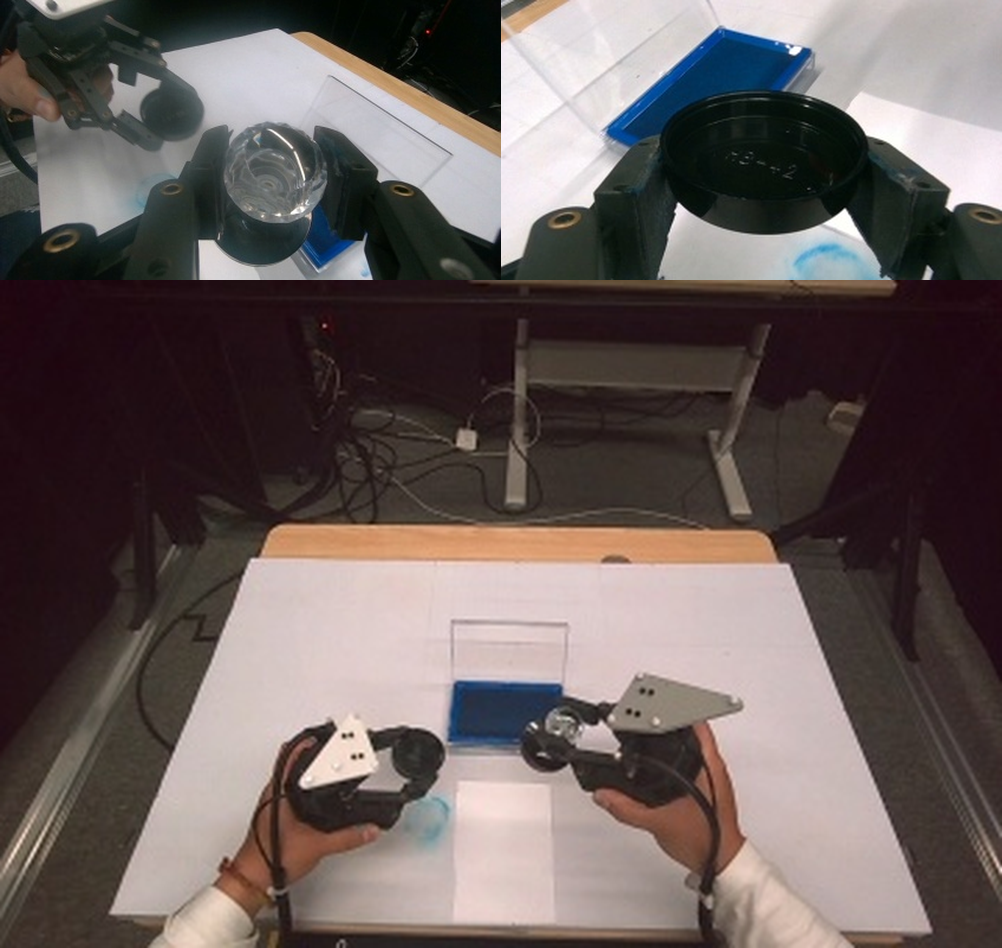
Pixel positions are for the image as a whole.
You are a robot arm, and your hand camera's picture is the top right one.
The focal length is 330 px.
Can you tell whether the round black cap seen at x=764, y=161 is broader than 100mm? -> no
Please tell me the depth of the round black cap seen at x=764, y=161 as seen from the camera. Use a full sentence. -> The range from the camera to the round black cap seen at x=764, y=161 is 9.3cm.
